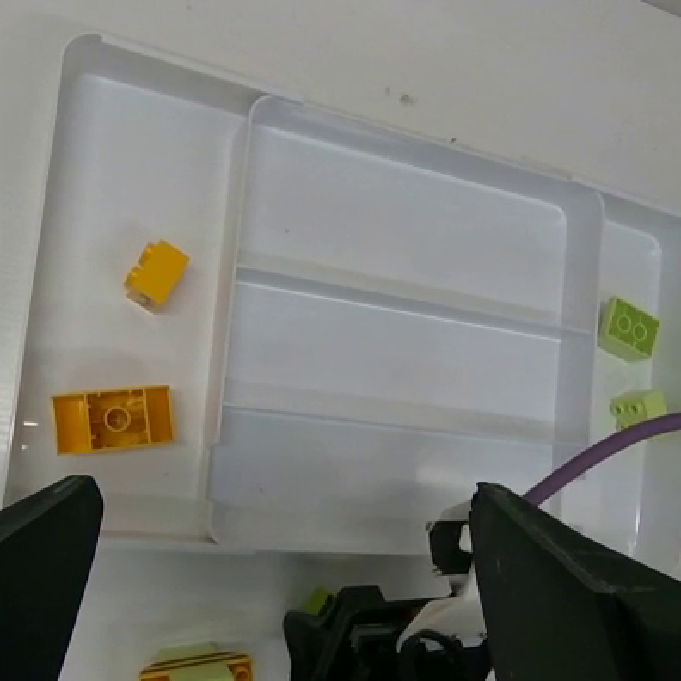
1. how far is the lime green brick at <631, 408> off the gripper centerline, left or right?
In the left-right direction, the lime green brick at <631, 408> is displaced from the claw by 25.0 cm right.
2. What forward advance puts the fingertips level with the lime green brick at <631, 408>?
The axial distance from the jaws to the lime green brick at <631, 408> is 24.7 cm.
